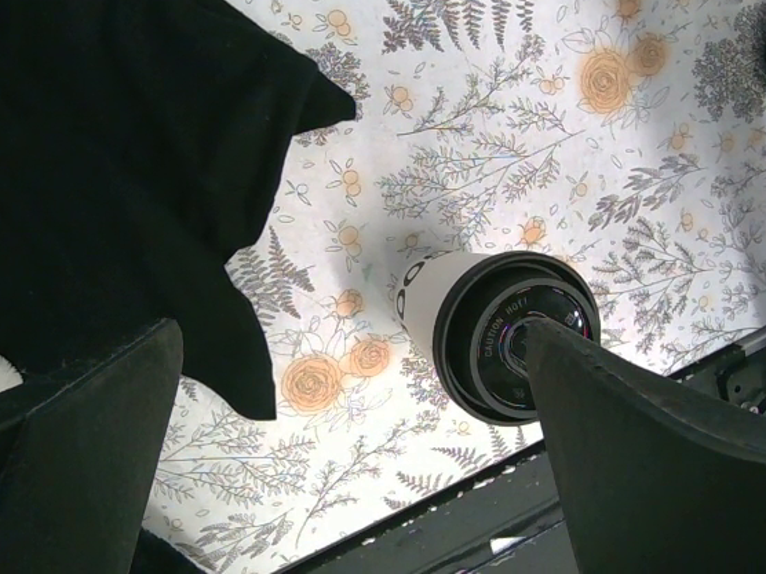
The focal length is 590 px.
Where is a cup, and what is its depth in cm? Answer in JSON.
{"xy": [473, 298], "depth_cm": 28.0}
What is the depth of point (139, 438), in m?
0.12
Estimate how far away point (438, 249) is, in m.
0.40
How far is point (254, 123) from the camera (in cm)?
30.8
